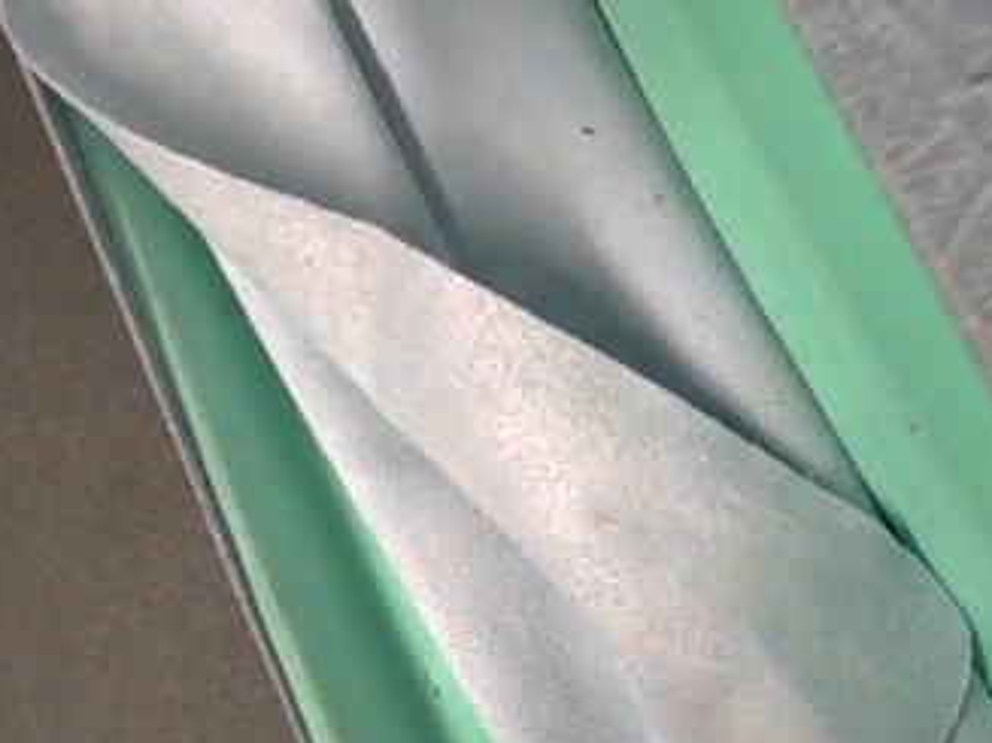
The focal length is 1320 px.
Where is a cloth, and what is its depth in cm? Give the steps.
Pixel: (329, 50)
Endpoints: (343, 480), (713, 237)
Apparent size = sqrt((713 - 343)**2 + (480 - 237)**2) = 443 px
Real size ~ 4.7 cm
Distance = focal length * real size / apparent size = 1320 * 4.7 / 443 = 14.0 cm
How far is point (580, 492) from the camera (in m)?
0.124
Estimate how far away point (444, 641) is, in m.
0.141
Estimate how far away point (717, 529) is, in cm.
11.9
